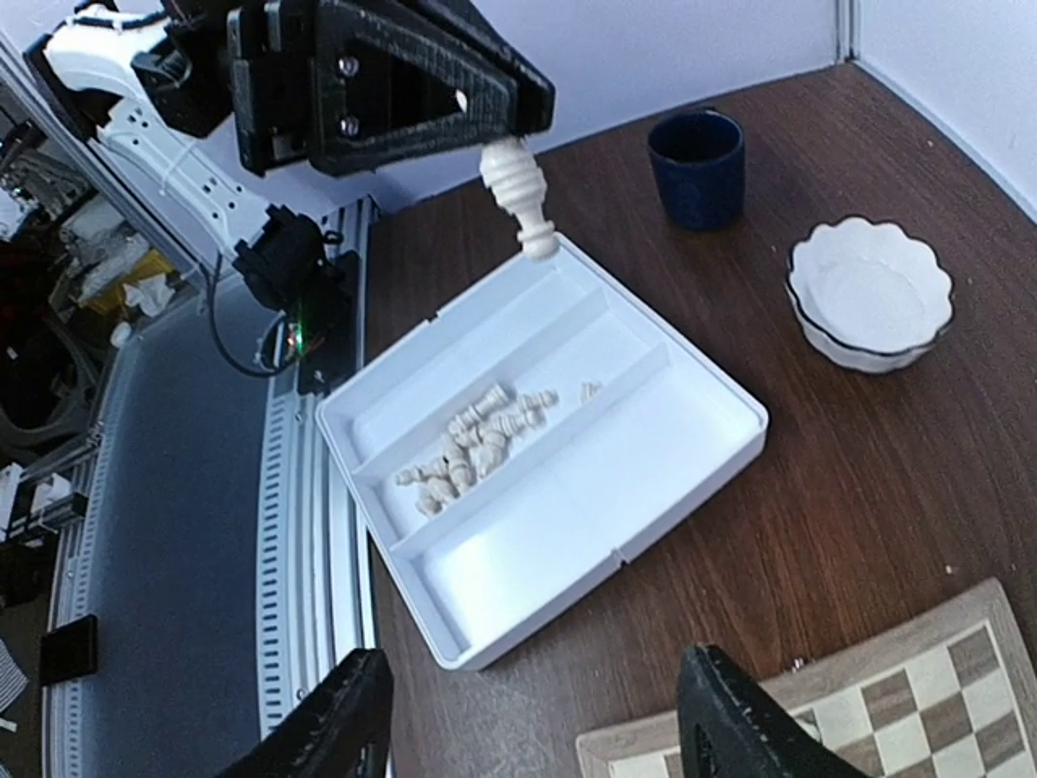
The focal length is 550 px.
need width of the tray @ (x=595, y=485)
Roughly is fine. Tell me briefly.
The width of the tray @ (x=595, y=485) is 11 inches.
Please tell me the depth of the dark blue cup @ (x=692, y=166) as seen from the camera. Roughly is fine. Tell me briefly.
Along the camera's viewing axis, the dark blue cup @ (x=692, y=166) is 17 inches out.
I want to know how far the white fluted bowl @ (x=869, y=287) is from the camera. Roughly is fine. Tell me briefly.
The depth of the white fluted bowl @ (x=869, y=287) is 15 inches.
